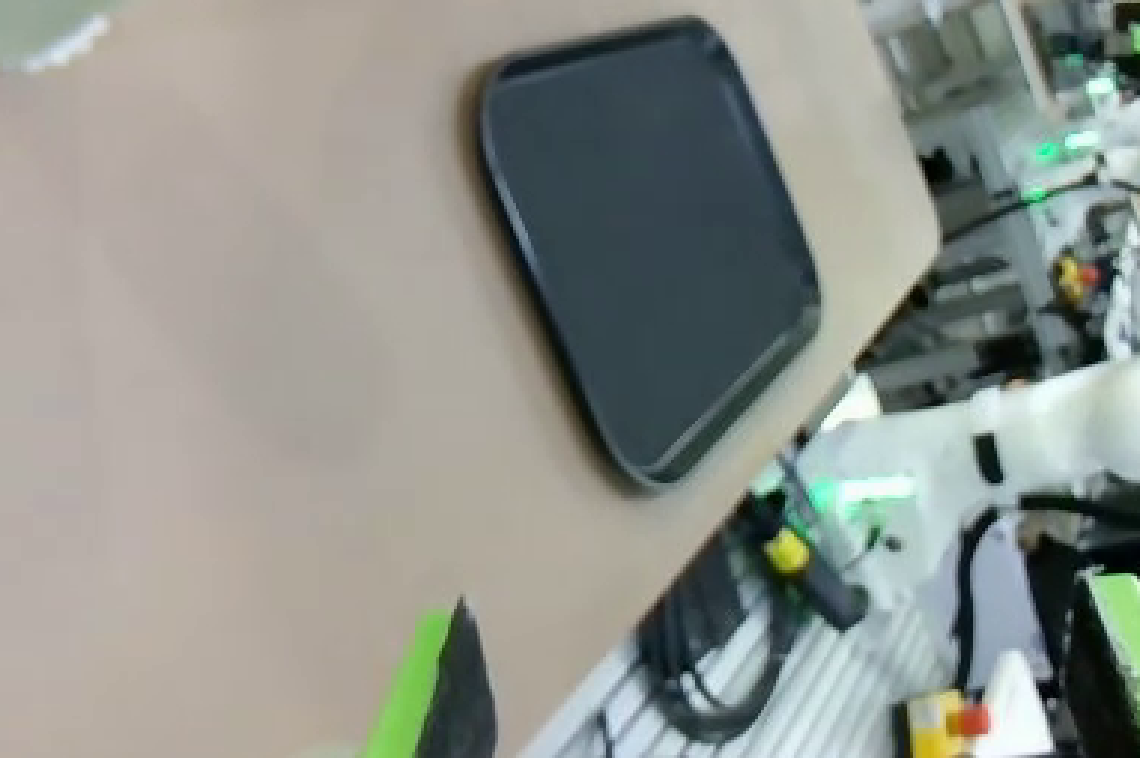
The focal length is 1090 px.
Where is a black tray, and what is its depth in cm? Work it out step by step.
Location: (637, 189)
Opposite edges: (583, 44), (729, 426)
Size in the image = sqrt((729 - 583)^2 + (426 - 44)^2) = 409 px
Physical size: about 26.1 cm
Distance from the camera = focal length * physical size / size in the image = 1090 * 26.1 / 409 = 69.6 cm
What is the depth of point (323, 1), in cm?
49.4
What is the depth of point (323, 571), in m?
0.405
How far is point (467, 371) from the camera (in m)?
0.511
